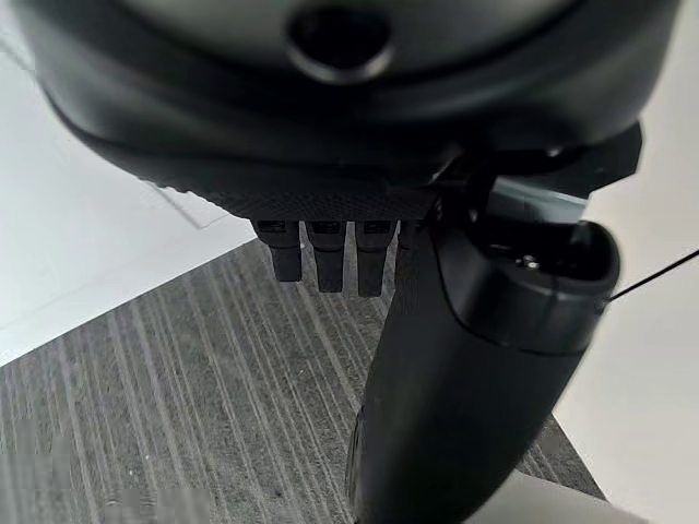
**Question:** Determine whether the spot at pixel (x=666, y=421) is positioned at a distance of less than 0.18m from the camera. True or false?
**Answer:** False.

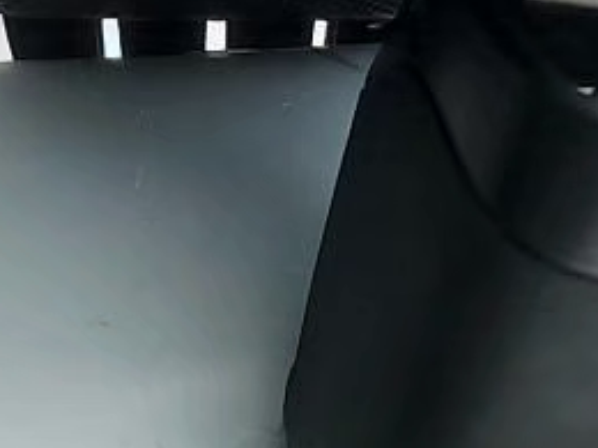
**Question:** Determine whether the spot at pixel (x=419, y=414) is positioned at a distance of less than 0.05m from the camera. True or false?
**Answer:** False.

